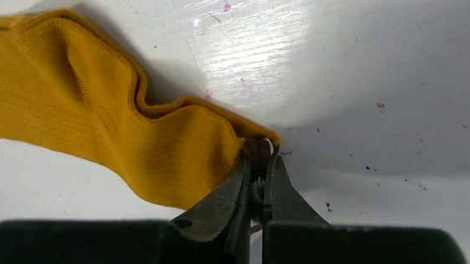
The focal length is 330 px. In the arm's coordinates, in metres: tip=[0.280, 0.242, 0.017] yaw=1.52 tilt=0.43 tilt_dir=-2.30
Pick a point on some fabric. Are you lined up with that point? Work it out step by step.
Fabric: at (72, 89)
Spot straight below the gripper: (267, 152)
Gap right in the image ~ -0.098 m
Gap up in the image ~ 0.022 m
Image right, in the arm's axes = (cos(yaw), sin(yaw)) = (cos(1.52), sin(1.52)) = (0.051, 0.999)
Image up, in the arm's axes = (-sin(yaw), cos(yaw)) = (-0.999, 0.051)
Move = gap right * image right + gap up * image up = -0.098 * (0.051, 0.999) + 0.022 * (-0.999, 0.051) = (-0.027, -0.097) m
New position = tip + move = (0.280, 0.242) + (-0.027, -0.097) = (0.253, 0.145) m
Distance to move = sqrt((-0.027)**2 + (-0.097)**2) = 0.101 m
Lined up (within 0.02 m)? 0.101 >= 0.02, so no
